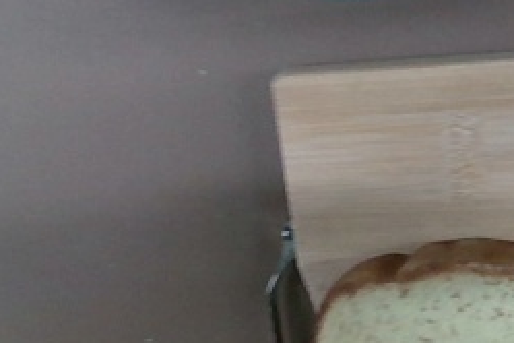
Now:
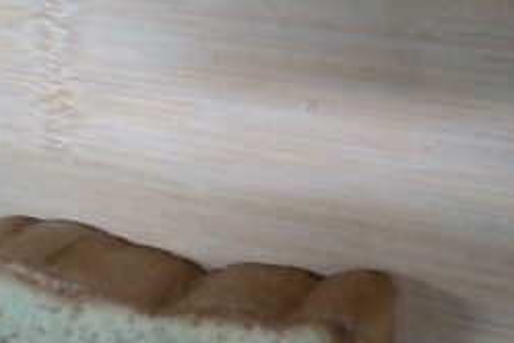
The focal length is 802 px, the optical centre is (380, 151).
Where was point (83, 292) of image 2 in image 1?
out of view
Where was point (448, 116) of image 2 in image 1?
out of view
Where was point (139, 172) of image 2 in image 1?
out of view
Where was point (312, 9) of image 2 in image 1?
out of view
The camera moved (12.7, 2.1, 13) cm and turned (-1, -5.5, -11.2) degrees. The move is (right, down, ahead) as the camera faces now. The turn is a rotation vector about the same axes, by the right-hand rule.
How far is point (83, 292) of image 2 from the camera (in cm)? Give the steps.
In image 1: out of view, so can't triangulate
Depth by eye ≈ 15.8 cm
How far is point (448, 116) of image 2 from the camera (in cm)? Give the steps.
In image 1: out of view, so can't triangulate
Depth by eye ≈ 14.1 cm
